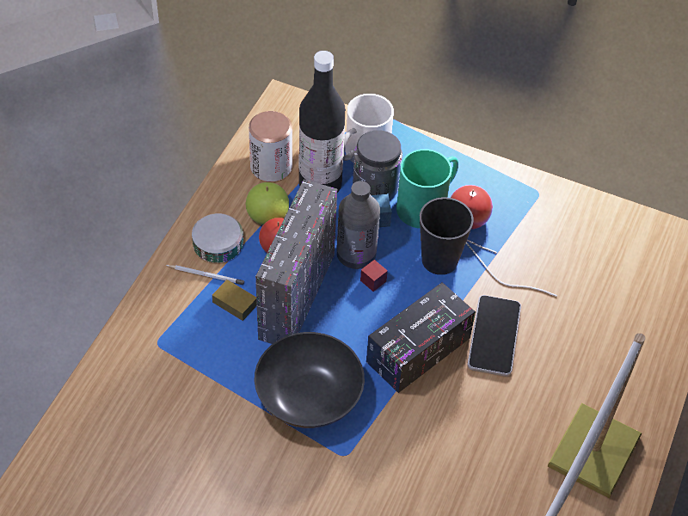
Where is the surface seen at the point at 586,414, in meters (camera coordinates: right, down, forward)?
(0.373, 0.240, 1.909)

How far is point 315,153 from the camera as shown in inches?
81.86

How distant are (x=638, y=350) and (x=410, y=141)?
75.4 centimetres

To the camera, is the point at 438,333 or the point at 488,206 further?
the point at 488,206

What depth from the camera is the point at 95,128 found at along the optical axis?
349.9 cm

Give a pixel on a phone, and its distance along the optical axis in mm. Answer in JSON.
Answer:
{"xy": [494, 335], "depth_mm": 2000}

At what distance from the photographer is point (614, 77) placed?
3.69m

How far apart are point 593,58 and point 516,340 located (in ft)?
6.39

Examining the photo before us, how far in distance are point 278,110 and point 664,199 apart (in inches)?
59.08

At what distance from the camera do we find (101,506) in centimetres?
180.5

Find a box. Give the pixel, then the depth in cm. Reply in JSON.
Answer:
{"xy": [296, 262], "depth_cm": 186.9}

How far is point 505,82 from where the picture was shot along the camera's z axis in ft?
12.02

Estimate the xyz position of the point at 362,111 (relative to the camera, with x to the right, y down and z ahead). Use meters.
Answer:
(0.033, -0.261, 2.214)

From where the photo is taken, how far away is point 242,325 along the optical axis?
2005mm

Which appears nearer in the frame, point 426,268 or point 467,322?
point 467,322

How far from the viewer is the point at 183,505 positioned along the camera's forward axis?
1.81 m

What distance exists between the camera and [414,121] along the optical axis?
3.56 metres

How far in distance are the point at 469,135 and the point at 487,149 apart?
0.225ft

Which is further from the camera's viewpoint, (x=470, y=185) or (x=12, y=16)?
(x=12, y=16)
